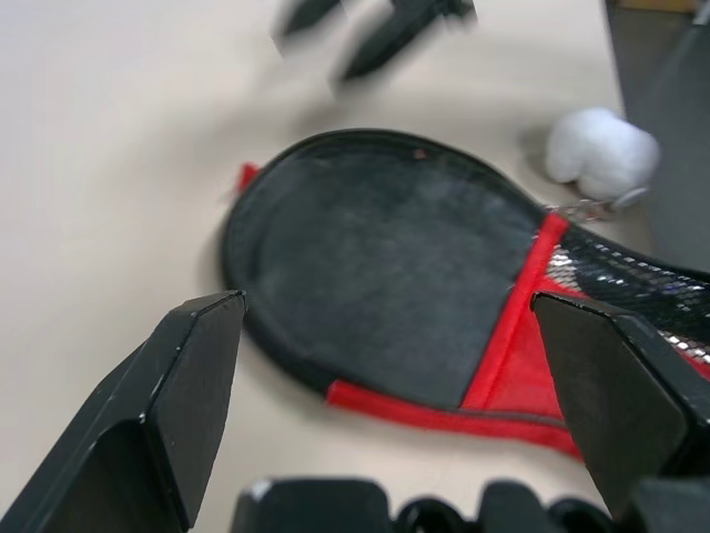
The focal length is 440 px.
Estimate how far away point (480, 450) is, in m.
0.197
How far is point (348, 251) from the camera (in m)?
0.245
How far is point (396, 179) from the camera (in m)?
0.277
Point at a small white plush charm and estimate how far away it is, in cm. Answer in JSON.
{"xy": [600, 150], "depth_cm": 28.4}
